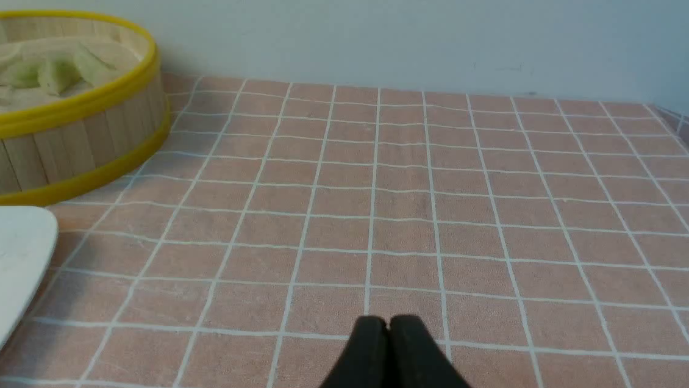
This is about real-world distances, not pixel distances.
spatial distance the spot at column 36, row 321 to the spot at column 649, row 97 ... 58.0 cm
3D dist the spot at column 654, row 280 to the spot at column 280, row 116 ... 34.5 cm
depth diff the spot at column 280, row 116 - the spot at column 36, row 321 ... 21.3 cm
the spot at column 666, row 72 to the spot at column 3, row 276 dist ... 60.0 cm
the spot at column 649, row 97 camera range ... 57.3 cm
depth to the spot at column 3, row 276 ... 34.0 cm
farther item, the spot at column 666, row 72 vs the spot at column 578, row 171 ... the spot at column 666, row 72
